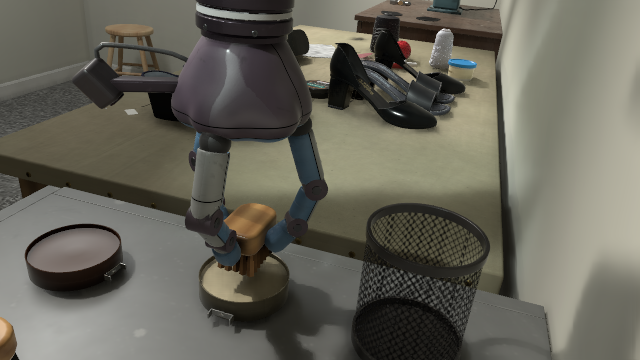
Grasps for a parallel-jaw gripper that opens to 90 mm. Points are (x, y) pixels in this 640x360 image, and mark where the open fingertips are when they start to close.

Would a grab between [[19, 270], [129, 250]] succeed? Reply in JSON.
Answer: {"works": true}

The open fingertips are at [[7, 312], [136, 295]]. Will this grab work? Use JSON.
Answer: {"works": false, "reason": "misses"}

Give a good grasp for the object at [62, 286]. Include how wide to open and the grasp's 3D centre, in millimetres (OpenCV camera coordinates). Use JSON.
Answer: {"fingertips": [[16, 273], [132, 250]], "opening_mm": 90, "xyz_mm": [-208, 69, 422]}

